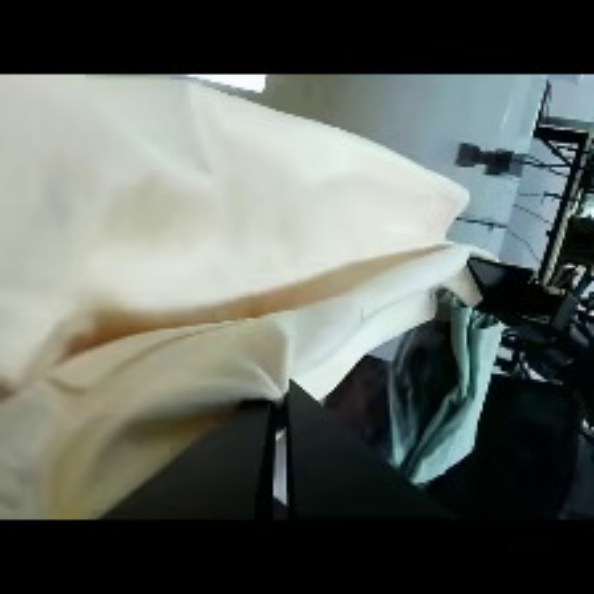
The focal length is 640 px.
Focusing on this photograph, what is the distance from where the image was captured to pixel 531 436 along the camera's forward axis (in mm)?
1691

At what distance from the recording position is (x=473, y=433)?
1.085 m

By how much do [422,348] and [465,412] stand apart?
0.501ft

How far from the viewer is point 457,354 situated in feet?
2.917

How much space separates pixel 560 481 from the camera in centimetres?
162.7

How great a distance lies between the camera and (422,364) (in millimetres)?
891

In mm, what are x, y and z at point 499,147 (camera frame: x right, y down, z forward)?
(305, -219, 870)

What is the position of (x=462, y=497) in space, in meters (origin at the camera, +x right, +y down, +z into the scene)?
(0.517, 0.530, 1.767)

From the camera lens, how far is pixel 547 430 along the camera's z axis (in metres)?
1.683

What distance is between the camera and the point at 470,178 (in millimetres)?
777

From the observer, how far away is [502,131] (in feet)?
2.794

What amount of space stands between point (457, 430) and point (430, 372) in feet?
0.401

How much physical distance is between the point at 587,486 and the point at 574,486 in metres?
0.067

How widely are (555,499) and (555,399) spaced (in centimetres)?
26.6

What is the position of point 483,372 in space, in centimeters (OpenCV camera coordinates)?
(30.9, 9.8, 95.0)

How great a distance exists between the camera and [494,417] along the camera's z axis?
175.3 centimetres
